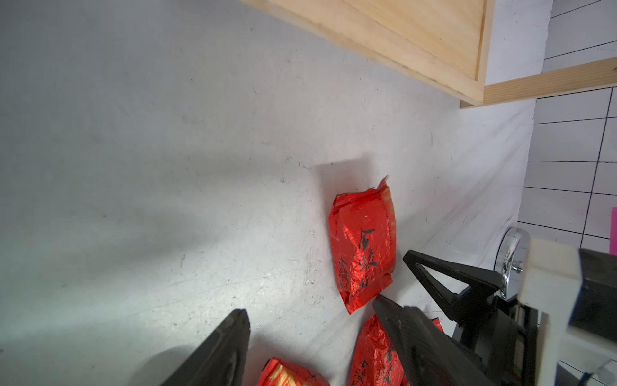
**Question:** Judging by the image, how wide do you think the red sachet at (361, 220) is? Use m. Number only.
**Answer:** 0.052

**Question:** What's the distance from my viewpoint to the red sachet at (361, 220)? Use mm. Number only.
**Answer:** 157

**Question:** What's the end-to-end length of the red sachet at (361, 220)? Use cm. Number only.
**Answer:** 8.4

